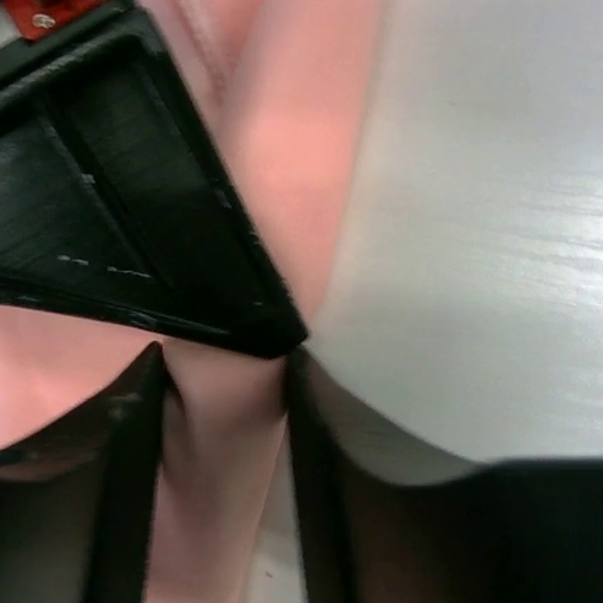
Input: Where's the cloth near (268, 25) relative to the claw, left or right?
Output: Right!
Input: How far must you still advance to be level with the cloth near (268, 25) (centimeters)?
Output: Around 6.9 cm forward.
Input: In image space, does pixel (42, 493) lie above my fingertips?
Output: No.
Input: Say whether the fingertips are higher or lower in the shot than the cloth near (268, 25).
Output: The fingertips are lower in the shot.
